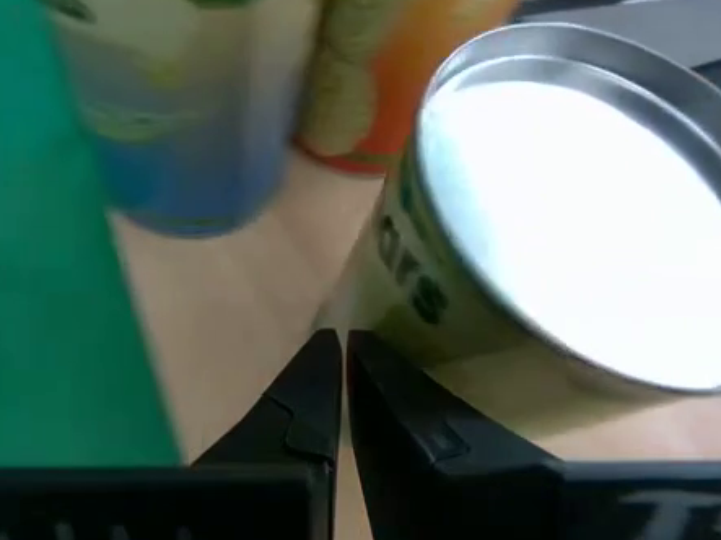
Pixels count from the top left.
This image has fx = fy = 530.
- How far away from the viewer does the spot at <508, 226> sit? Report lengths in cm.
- 9.4 centimeters
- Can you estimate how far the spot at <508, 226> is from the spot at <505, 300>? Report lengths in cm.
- 1.5 centimeters
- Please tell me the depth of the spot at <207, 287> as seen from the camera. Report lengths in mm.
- 167 millimeters
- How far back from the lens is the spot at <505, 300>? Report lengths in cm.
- 8.6 centimeters
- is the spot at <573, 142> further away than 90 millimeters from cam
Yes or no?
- Yes
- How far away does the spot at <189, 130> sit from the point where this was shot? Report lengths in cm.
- 13.3 centimeters
